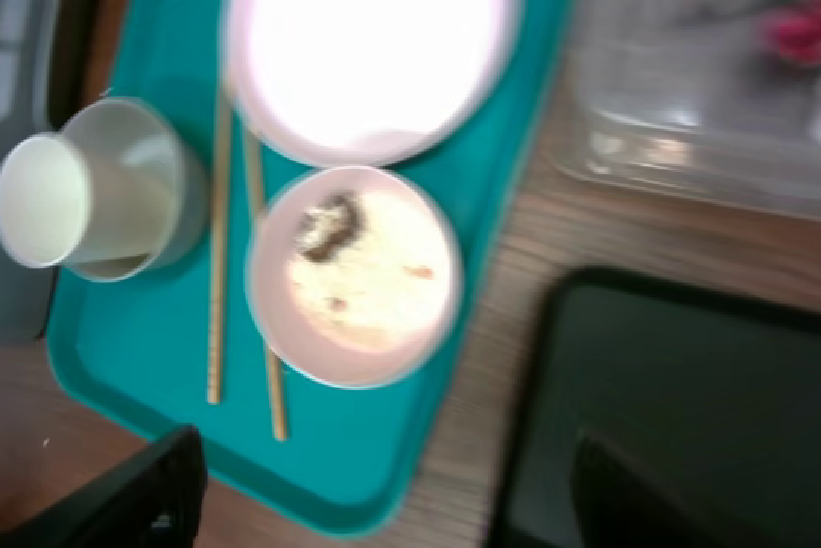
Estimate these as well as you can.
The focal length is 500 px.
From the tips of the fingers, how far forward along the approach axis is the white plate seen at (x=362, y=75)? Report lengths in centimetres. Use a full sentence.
Depth-wise, along the approach, the white plate seen at (x=362, y=75) lies in front of the fingers by 26.1 cm.
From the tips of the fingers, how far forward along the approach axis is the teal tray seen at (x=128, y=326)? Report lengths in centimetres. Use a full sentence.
Depth-wise, along the approach, the teal tray seen at (x=128, y=326) lies in front of the fingers by 24.9 cm.
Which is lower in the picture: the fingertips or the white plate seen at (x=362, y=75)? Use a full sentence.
The fingertips are lower in the picture.
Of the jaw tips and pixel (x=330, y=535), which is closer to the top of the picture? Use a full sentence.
The jaw tips are closer to the top edge than pixel (x=330, y=535).
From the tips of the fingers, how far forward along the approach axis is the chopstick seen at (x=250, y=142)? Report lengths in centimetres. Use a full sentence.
Depth-wise, along the approach, the chopstick seen at (x=250, y=142) lies in front of the fingers by 27.2 cm.
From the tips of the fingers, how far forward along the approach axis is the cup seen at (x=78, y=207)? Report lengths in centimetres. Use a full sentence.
Depth-wise, along the approach, the cup seen at (x=78, y=207) lies in front of the fingers by 18.9 cm.
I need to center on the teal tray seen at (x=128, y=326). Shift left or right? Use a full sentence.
Horizontally, the teal tray seen at (x=128, y=326) is offset from the gripper to the left.
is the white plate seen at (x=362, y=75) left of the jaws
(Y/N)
Y
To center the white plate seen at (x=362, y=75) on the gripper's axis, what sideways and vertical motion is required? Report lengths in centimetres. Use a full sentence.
In the gripper's frame, pointing the fingers straight at the white plate seen at (x=362, y=75) calls for a shift of 1.7 cm left and 5.5 cm up.
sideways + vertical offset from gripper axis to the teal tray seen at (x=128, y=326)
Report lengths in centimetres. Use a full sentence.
The alignment correction needed for the teal tray seen at (x=128, y=326) in the tool frame is 19.8 cm left and 12.1 cm down.
